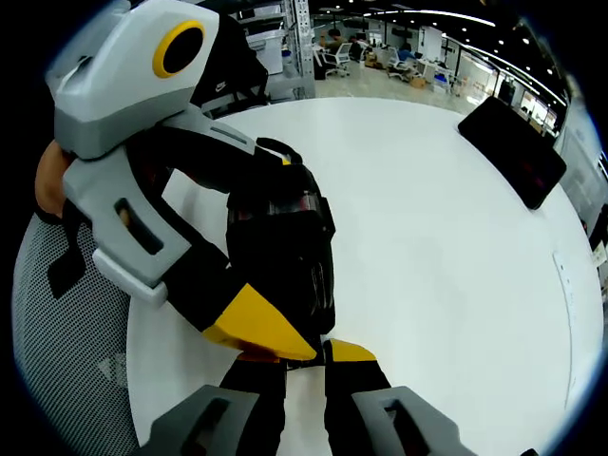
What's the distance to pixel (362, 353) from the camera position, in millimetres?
The camera is 83 millimetres from pixel (362, 353).

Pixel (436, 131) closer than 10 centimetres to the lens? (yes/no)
no

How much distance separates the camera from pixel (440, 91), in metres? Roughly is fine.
I'd say 2.36 metres.

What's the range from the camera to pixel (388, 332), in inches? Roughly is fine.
I'd estimate 5 inches.

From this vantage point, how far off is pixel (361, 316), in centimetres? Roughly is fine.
14 centimetres or so.

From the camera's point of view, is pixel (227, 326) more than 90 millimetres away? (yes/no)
no

